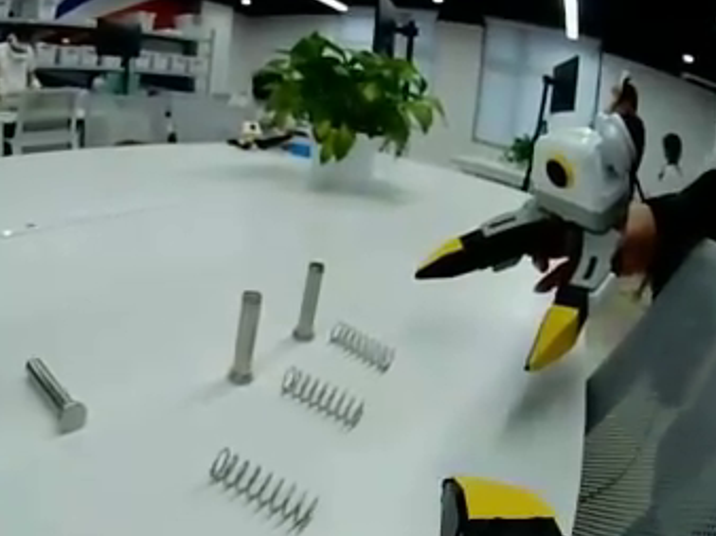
Taking depth into account, point (327, 172) and point (583, 380) are 26.7 inches apart.
Point (1, 98) appears at a camera distance of 98.4 inches.
By my estimate, point (405, 263) is 21.9 inches from the camera.
